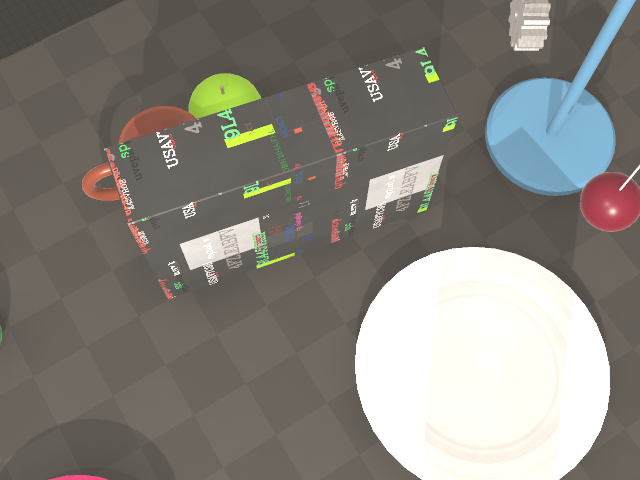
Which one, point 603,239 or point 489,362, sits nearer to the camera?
point 489,362

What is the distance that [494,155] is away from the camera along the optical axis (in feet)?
2.307

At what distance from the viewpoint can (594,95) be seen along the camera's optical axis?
0.738 metres

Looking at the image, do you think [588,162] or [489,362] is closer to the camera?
[489,362]

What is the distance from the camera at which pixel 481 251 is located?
0.667 m

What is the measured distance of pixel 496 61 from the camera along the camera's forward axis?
2.458ft

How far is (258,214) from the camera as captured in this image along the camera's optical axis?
0.577m

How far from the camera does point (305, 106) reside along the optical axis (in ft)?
1.801

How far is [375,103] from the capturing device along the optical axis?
21.67 inches

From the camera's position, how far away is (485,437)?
627 millimetres

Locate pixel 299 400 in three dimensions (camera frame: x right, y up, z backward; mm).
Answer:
(-16, -123, -639)

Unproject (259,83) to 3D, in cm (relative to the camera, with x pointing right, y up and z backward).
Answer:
(-5.3, 13.8, -73.8)

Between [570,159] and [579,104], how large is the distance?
54 millimetres

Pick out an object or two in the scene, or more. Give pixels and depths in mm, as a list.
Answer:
- gear [528, 23]: 492 mm
- plate [482, 369]: 645 mm

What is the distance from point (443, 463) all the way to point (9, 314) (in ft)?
1.163

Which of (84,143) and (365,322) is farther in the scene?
(84,143)

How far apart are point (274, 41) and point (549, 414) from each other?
39.7 centimetres

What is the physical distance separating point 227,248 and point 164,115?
0.398 feet
